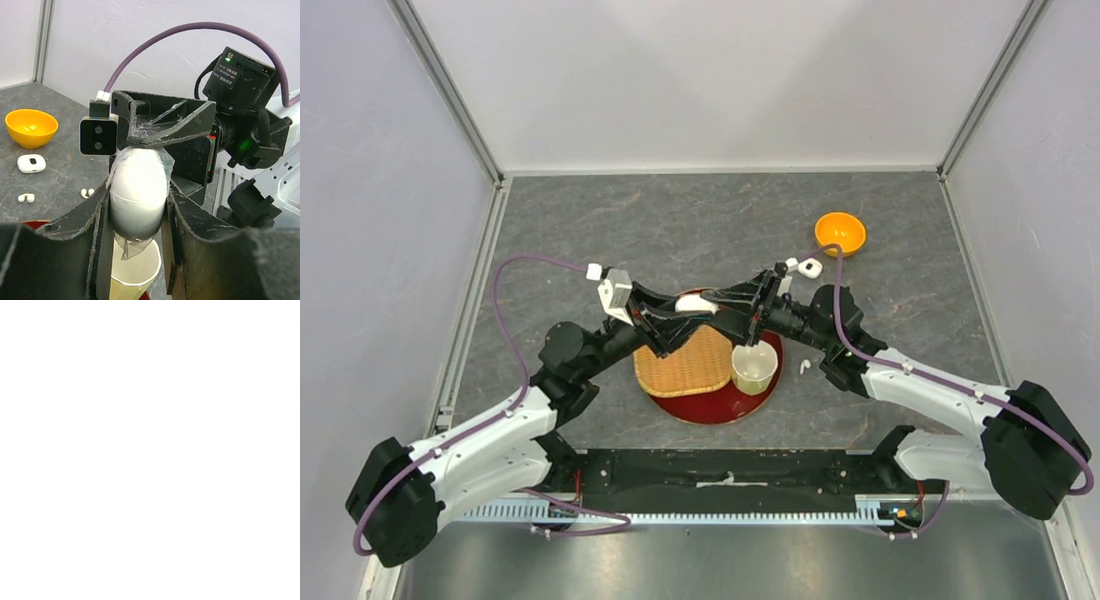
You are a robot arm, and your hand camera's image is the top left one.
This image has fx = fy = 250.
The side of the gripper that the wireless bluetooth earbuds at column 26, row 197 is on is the left.
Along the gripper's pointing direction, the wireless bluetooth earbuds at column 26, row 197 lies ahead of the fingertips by 140 millimetres.
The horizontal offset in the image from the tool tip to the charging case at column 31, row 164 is 222 millimetres left.
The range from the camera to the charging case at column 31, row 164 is 496 millimetres.
